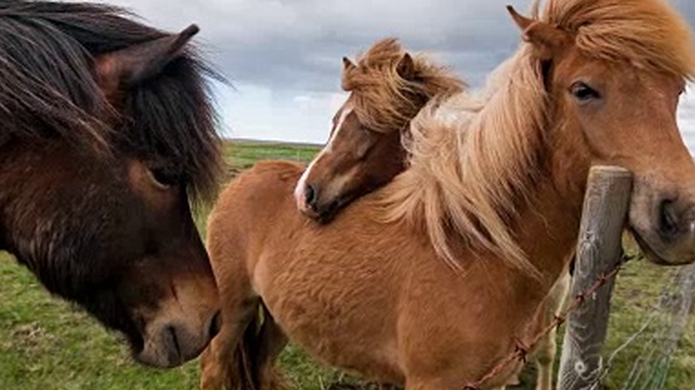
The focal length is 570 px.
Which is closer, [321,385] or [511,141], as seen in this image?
[511,141]

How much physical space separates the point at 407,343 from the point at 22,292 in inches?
236

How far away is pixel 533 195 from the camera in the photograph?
241 cm

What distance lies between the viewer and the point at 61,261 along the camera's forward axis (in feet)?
4.86

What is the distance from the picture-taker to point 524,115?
234 cm

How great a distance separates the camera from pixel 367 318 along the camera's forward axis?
2.91m

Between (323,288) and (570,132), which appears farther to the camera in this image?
(323,288)

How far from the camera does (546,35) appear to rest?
7.43ft

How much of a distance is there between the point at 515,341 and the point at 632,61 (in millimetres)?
1216

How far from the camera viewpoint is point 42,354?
518cm

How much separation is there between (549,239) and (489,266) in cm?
28

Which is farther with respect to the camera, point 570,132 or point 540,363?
point 540,363

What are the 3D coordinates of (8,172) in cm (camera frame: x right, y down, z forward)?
(-86, -6, 141)

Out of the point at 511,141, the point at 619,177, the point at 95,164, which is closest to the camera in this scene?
the point at 95,164

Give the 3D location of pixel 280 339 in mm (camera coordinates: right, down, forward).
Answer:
(-490, 1045, 4060)

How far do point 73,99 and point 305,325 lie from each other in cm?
210

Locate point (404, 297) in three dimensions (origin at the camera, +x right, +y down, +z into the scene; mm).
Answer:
(269, 496, 2732)

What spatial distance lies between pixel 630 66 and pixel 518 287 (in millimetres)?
971

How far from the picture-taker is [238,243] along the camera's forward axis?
369cm

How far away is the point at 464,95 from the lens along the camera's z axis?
3.03 metres

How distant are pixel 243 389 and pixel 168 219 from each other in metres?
2.53

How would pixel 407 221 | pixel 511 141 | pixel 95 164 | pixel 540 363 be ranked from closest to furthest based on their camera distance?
pixel 95 164 < pixel 511 141 < pixel 407 221 < pixel 540 363

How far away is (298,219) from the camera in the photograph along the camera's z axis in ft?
11.2
